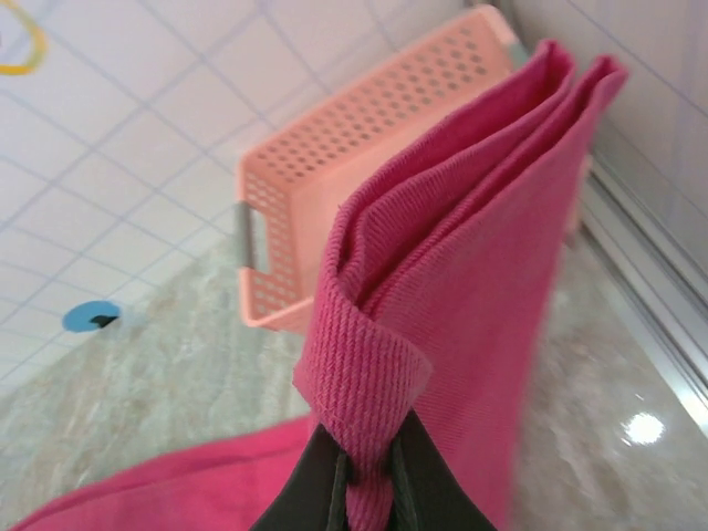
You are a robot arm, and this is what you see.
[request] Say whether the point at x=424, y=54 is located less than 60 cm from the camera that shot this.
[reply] yes
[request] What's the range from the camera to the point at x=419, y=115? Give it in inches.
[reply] Maybe 17.7 in.
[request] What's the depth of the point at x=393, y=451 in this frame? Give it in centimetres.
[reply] 7.2 cm or so.
